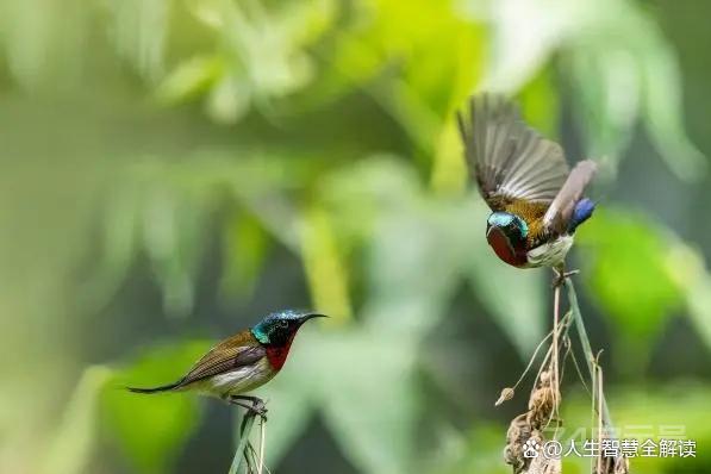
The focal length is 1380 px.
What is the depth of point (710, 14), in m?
0.925
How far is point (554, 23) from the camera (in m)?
0.857
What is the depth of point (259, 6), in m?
0.866
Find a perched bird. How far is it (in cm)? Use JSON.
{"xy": [242, 362], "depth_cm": 65.0}
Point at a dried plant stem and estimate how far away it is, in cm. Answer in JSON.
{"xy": [587, 350], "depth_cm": 69.0}
